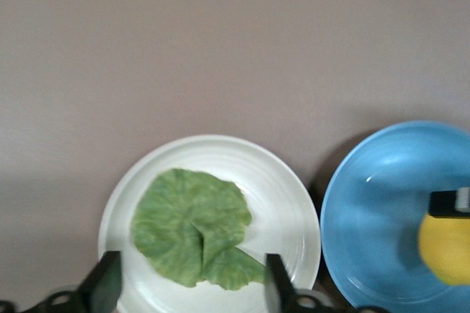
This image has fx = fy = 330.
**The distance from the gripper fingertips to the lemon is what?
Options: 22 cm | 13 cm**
22 cm

